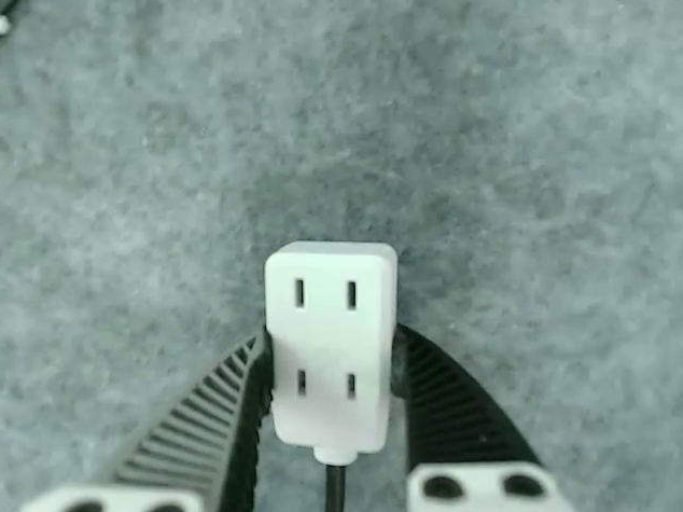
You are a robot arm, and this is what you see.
The distance between the lens and the surface at (347, 155) is 11.1 centimetres.
The camera is separated from the surface at (12, 458) by 12.0 centimetres.
Relative to the camera, the surface at (57, 294) sits at a depth of 11.0 centimetres.
The z-distance from the camera to the surface at (133, 250) is 10.9 centimetres.
The camera depth at the surface at (274, 86) is 10.3 centimetres.
The camera depth at the surface at (549, 351) is 13.0 centimetres.
The distance from the camera to the surface at (534, 128) is 11.2 centimetres.
